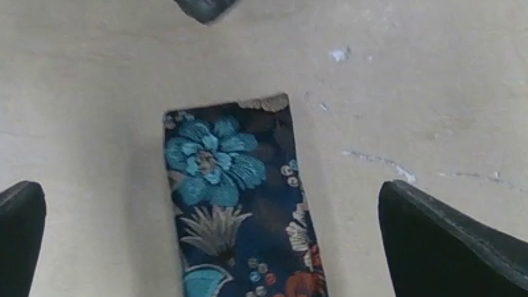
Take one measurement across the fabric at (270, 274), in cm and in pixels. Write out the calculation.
Physical size ~ 3.9 cm
Edge pixels: (185, 292), (320, 264)
Apparent size = sqrt((320 - 185)**2 + (292 - 264)**2) = 138 px
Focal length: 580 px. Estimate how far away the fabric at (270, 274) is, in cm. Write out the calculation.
Distance = focal length * physical size / apparent size = 580 * 3.9 / 138 = 16.4 cm
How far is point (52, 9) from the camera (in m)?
0.23
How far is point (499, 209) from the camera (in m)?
0.22
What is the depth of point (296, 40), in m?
0.23
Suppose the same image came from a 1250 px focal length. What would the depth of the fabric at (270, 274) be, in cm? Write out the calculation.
Distance = focal length * physical size / apparent size = 1250 * 3.9 / 138 = 35.3 cm
